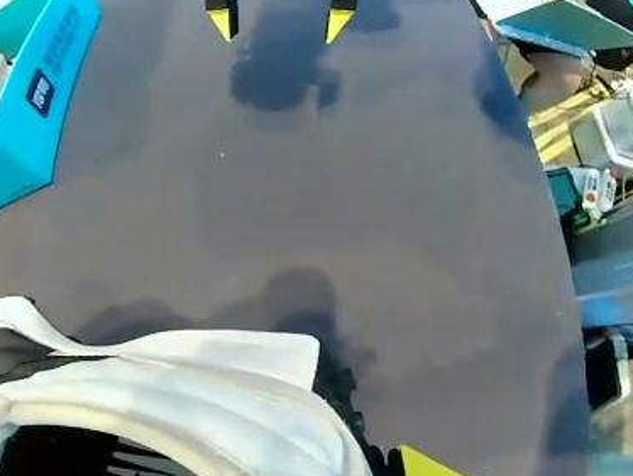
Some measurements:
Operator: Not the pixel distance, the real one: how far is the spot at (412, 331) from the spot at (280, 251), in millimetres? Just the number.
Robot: 156
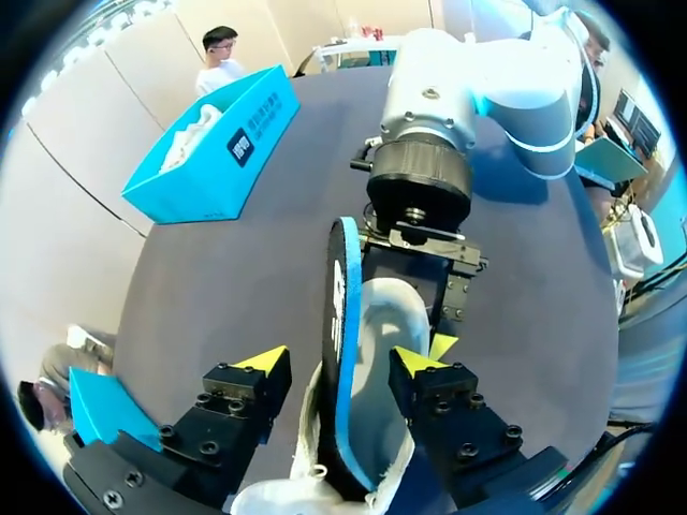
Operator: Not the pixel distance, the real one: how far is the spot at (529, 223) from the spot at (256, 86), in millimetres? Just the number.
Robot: 514
